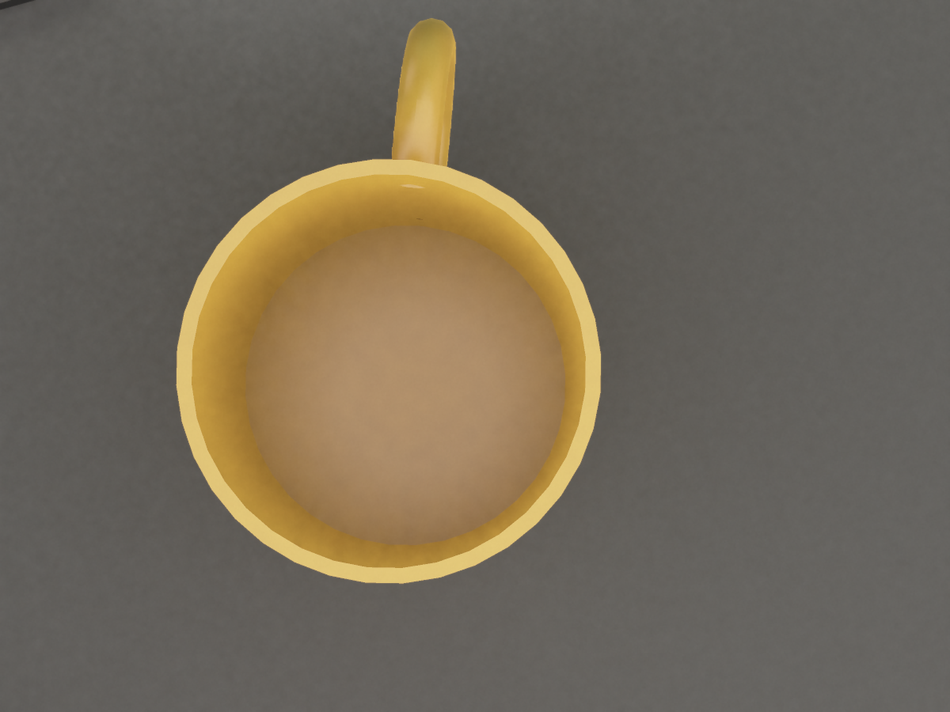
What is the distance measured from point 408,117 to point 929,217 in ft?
0.497

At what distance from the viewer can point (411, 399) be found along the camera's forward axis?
1.631 ft

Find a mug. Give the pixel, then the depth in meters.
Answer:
(390,357), 0.498 meters

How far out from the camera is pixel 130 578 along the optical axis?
49.9 cm

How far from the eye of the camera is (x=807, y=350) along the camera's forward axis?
1.646 feet

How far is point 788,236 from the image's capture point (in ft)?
1.650

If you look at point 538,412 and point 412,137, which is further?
point 538,412

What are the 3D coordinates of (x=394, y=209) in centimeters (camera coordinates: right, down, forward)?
(-1.8, -3.3, 46.4)

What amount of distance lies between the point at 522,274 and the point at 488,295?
0.010 m

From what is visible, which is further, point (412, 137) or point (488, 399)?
point (488, 399)

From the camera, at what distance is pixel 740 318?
0.502 m

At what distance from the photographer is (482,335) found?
1.633 feet

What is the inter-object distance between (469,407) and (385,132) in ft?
0.231

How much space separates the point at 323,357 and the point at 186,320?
0.315 feet

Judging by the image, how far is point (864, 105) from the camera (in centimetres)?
50.4

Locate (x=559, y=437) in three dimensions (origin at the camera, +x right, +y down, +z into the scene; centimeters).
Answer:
(2.0, 1.9, 47.7)

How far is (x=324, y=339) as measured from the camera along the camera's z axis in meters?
0.498
